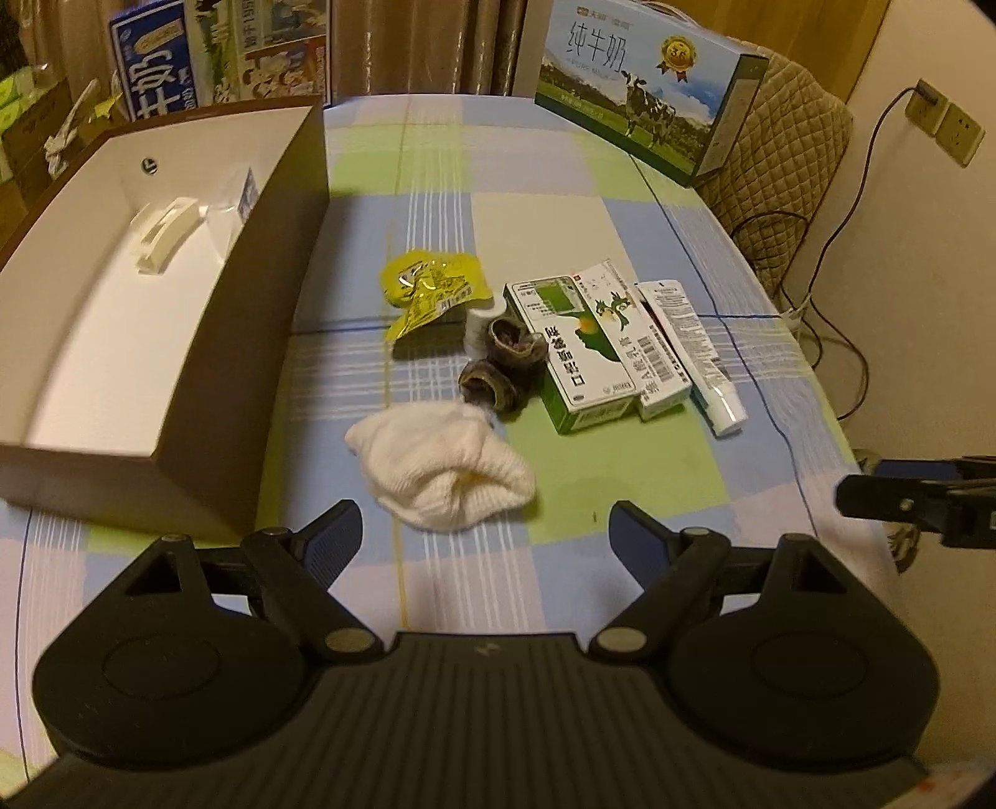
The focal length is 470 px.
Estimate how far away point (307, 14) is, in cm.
39.7
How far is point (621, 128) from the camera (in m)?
0.529
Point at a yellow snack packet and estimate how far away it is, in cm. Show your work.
Pixel: (423, 282)
Edges: (389, 301), (479, 261)
Size in pixels = sqrt((479 - 389)**2 + (301 - 261)**2) = 98 px
Physical size ~ 7.4 cm
Distance = focal length * physical size / size in pixels = 470 * 7.4 / 98 = 35.5 cm
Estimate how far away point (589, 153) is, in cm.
53.0
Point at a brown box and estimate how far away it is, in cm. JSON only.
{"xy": [140, 386], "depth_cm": 27.9}
